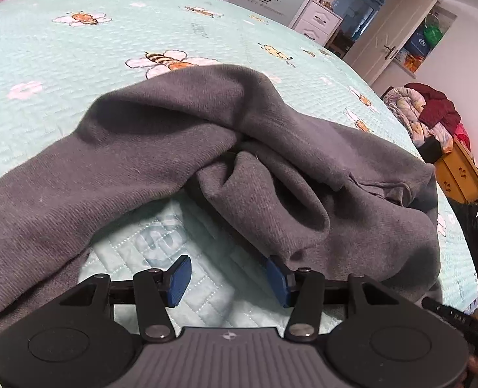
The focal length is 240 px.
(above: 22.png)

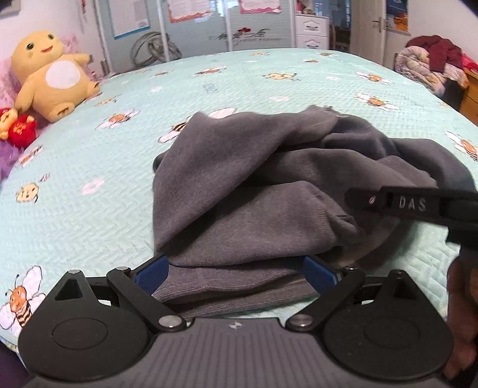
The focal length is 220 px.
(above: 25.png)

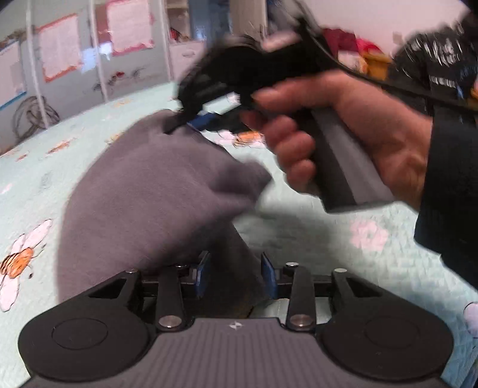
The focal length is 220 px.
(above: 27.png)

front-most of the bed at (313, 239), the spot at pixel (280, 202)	The bed at (313, 239).
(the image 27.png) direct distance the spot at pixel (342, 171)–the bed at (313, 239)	12.6cm.
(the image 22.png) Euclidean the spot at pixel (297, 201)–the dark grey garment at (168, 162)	10.9cm.
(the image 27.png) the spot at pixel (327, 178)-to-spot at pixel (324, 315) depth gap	2.1cm.
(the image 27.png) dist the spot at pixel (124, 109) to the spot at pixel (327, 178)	92.7cm.
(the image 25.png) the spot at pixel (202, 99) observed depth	57.8cm.
